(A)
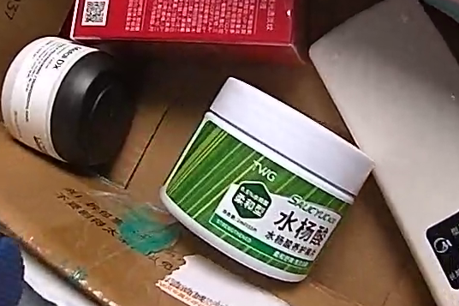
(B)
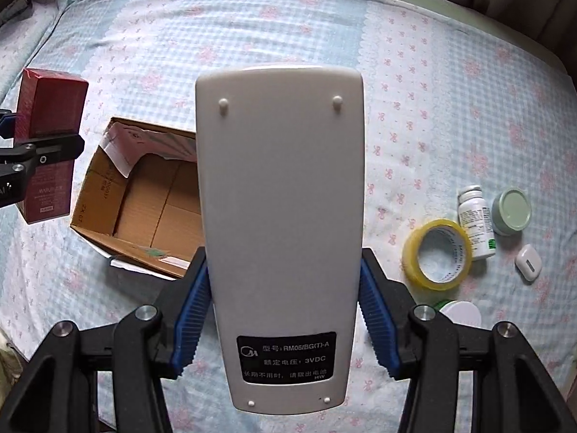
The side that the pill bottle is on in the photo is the right.
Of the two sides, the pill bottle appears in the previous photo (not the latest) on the left.
